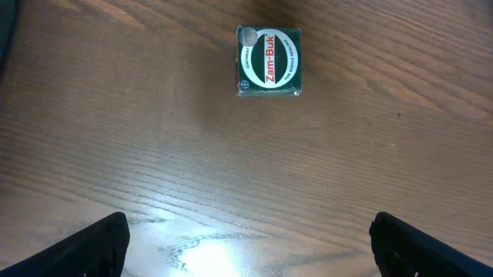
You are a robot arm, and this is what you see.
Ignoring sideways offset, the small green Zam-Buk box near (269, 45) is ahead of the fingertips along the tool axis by 7 inches.
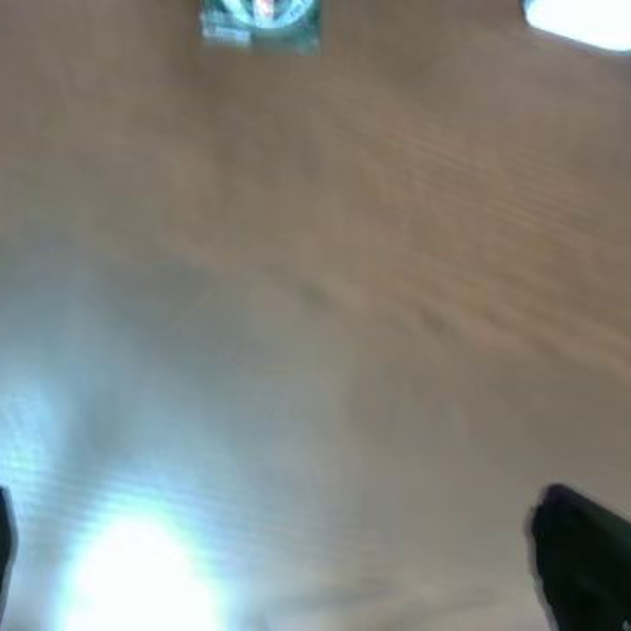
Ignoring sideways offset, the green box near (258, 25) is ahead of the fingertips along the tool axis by 11 inches.
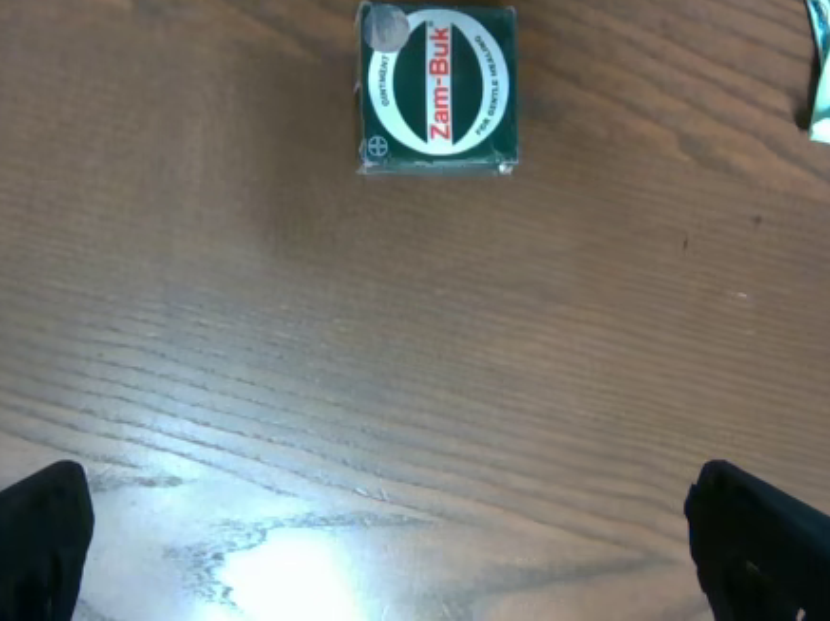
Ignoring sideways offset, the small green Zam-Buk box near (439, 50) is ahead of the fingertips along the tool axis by 7 inches.
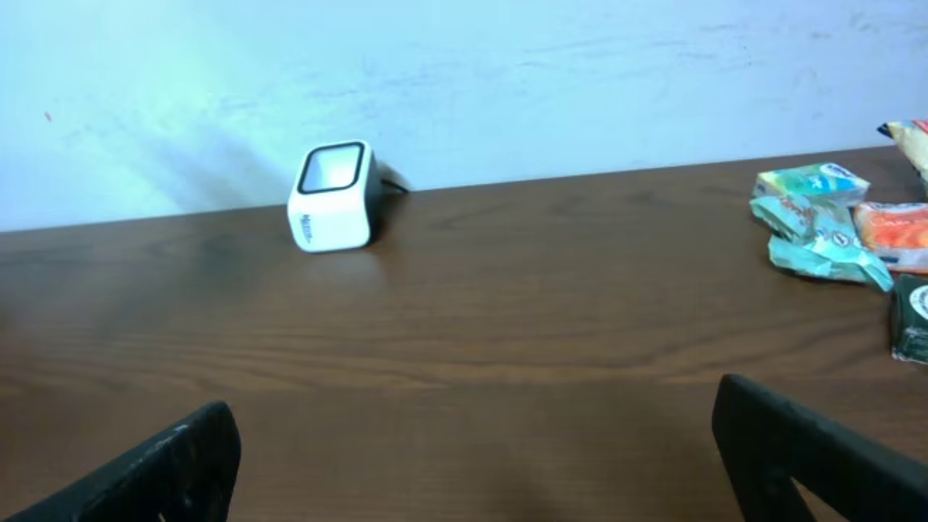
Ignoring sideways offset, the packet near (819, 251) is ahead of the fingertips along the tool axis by 10 inches.
